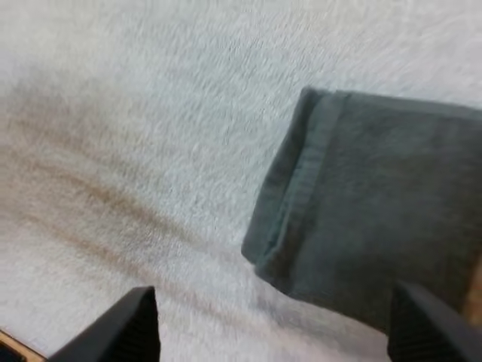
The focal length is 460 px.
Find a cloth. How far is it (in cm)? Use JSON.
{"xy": [369, 203], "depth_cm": 30.3}
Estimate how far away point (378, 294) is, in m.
0.291
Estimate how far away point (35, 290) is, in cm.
42.7
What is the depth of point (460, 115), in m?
0.286
